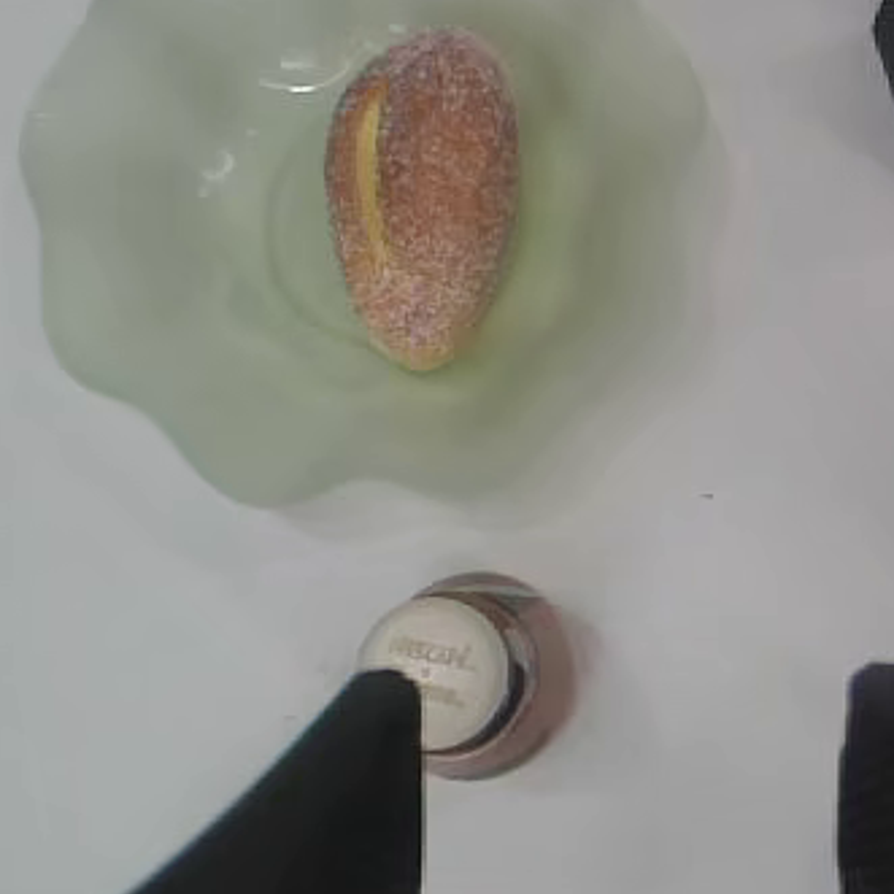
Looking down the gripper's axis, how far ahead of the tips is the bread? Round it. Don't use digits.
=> Thirty-one centimetres.
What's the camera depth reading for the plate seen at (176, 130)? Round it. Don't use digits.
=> Forty-six centimetres.
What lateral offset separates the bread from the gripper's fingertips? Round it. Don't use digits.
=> Left by six centimetres.
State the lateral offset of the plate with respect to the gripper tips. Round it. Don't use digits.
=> Left by fifteen centimetres.
